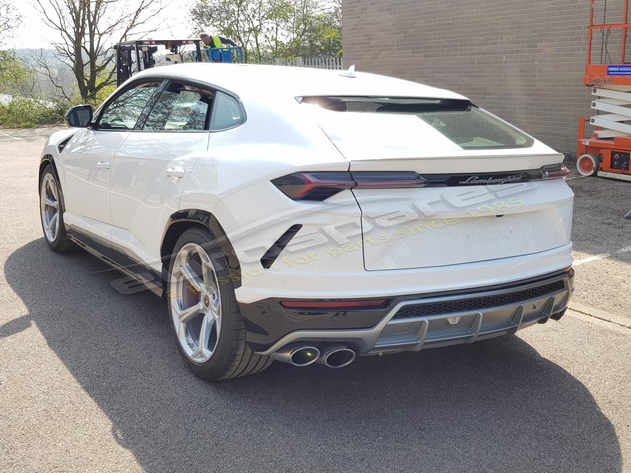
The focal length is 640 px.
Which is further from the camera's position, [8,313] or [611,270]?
[611,270]

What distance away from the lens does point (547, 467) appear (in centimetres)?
274

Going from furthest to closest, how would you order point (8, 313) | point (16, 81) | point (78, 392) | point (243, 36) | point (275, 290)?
point (243, 36), point (16, 81), point (8, 313), point (78, 392), point (275, 290)

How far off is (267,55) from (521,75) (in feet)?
77.4

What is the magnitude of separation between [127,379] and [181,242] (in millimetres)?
821

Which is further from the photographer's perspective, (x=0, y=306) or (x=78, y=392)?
(x=0, y=306)

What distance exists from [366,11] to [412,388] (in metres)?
13.6

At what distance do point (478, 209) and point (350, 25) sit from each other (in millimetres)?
14182

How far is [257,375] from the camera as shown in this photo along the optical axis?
358 cm

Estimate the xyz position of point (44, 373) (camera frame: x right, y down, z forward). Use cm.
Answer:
(-153, 78, 359)

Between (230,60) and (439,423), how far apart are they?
14147 mm

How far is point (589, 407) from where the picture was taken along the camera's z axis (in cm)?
326

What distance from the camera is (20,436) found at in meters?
2.96

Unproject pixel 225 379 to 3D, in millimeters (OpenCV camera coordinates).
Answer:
(-490, 777, 3447)

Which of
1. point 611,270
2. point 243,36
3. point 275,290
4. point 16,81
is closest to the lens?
point 275,290

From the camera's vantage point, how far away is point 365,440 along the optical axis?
9.70ft

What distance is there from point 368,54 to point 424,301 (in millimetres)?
13811

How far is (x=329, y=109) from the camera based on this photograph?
3.22 meters

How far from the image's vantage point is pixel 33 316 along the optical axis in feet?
14.6

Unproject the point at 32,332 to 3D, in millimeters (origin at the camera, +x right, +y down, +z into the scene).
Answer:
(-1859, 631, 4166)

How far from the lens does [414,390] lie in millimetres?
3436

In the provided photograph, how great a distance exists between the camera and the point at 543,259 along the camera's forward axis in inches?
126

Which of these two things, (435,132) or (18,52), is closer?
(435,132)
